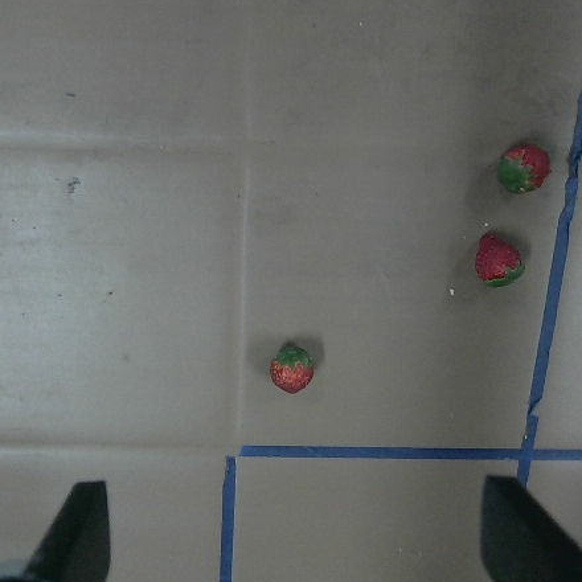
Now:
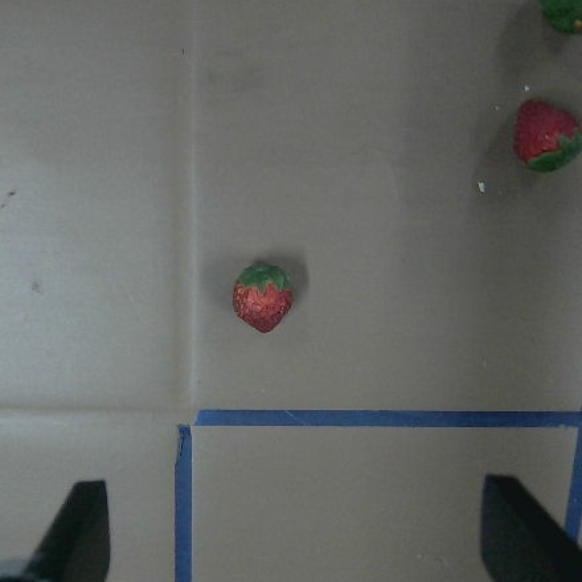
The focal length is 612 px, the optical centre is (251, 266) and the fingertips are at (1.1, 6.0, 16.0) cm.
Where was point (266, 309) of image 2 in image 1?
[295, 382]
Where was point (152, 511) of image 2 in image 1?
[205, 516]
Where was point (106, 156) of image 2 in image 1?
[180, 268]
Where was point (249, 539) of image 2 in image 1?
[276, 537]
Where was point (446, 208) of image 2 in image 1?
[425, 306]
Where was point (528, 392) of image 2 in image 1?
[482, 435]
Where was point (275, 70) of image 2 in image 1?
[305, 210]
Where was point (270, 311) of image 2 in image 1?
[298, 383]
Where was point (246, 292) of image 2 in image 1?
[281, 369]
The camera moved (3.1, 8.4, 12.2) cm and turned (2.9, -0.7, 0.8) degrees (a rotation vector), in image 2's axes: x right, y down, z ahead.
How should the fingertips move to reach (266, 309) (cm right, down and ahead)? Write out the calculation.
Match in image 1: (295, 382)
Lens distortion: small
Corrected for the turn = (295, 382) rotated by (-2.9, 0.7, -0.8) degrees = (305, 414)
Parallax in y = 414 - 309 = 105 px
Pixels from centre = 414 - 266 = 148 px
Depth = (focal length · move down - pixels from centre · move ahead) / parallax = (612 · 8.4 - 148 · 12.2) / 105 = (5140.8 - 1805.6) / 105 = 3335.2 / 105 = 31.8 cm
Right of the camera = (x - centre x) · depth / focal length = (266 - 251) · 31.8 / 612 = 0.8 cm
Down from the camera = (y - centre y) · depth / focal length = (309 - 266) · 31.8 / 612 = 2.2 cm
From the fingertips = (right, down, depth) - fingertips = (0.8, 2.2, 31.8) - (1.1, 6.0, 16.0) = (-0.3, -3.8, 15.8) cm
Between the fingers? no
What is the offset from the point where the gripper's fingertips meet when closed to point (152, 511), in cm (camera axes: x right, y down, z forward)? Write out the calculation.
Match in image 1: (205, 516)
Lens distortion: small
Corrected for the turn = (205, 516) rotated by (-2.9, 0.7, -0.8) degrees = (215, 553)
Parallax in x = 215 - 152 = 63 px
Pixels from centre = 215 - 251 = -36 px
Depth = (focal length · move right - pixels from centre · move ahead) / parallax = (612 · 3.1 - (-36) · 12.2) / 63 = (1897.2 - (-439.2)) / 63 = 2336.4 / 63 = 37.1 cm
Right of the camera = (x - centre x) · depth / focal length = (152 - 251) · 37.1 / 612 = -6.0 cm
Down from the camera = (y - centre y) · depth / focal length = (511 - 266) · 37.1 / 612 = 14.9 cm
From the fingertips = (right, down, depth) - fingertips = (-6.0, 14.9, 37.1) - (1.1, 6.0, 16.0) = (-7.1, 8.9, 21.1) cm
Between the fingers? no
